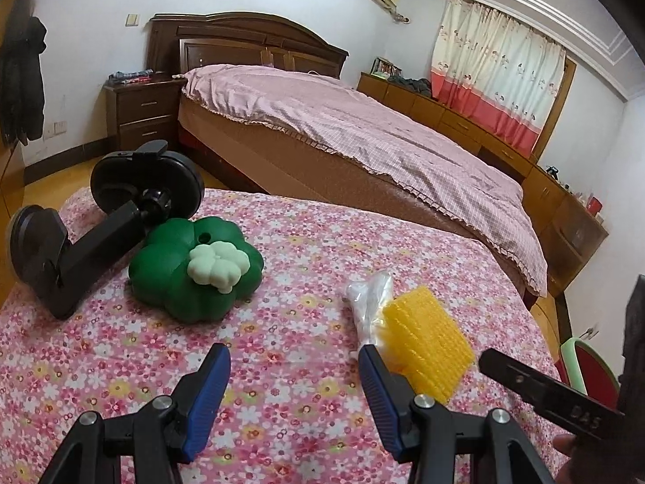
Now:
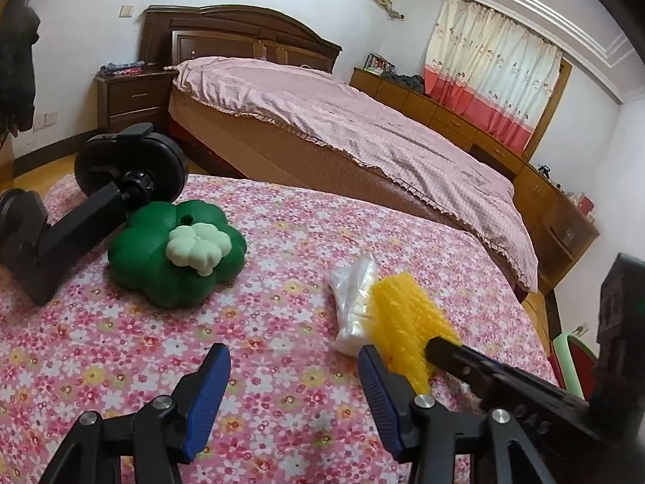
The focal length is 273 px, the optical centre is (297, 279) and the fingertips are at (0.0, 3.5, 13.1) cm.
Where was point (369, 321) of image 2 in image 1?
[386, 333]
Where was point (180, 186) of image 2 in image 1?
[197, 203]
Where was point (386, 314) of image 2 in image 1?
[397, 327]
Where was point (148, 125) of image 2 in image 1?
[162, 142]
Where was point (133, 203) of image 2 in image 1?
[152, 220]
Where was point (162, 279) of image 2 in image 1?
[184, 296]
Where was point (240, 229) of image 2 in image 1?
[256, 245]
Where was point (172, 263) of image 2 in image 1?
[194, 282]
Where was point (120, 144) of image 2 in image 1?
[136, 162]
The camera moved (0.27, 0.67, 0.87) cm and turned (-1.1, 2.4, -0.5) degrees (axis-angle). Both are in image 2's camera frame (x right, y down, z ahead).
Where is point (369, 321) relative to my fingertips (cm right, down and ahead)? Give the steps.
Match in image 1: (386, 333)
Lens distortion: small
Without the rotation = (386, 333) rotated by (1.1, -2.4, 0.5) degrees = (373, 328)
Shift in y = 328 - 321 = 7 px, too small to triangulate
Depth by eye: about 15.4 cm
Right of the camera: about 4.2 cm
Down from the camera: about 2.5 cm
Offset = (right, down, depth) - fingertips = (4.2, 2.5, 15.4) - (0.0, 3.5, 13.1) = (4.2, -1.0, 2.3) cm
Between the fingers? no
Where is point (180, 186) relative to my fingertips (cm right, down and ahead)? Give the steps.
Match in image 1: (197, 203)
Lens distortion: too large to triangulate
Depth by eye: about 19.1 cm
Right of the camera: about -9.1 cm
Down from the camera: about -7.2 cm
Offset = (right, down, depth) - fingertips = (-9.1, -7.2, 19.1) - (0.0, 3.5, 13.1) = (-9.1, -10.7, 6.0) cm
Between the fingers? no
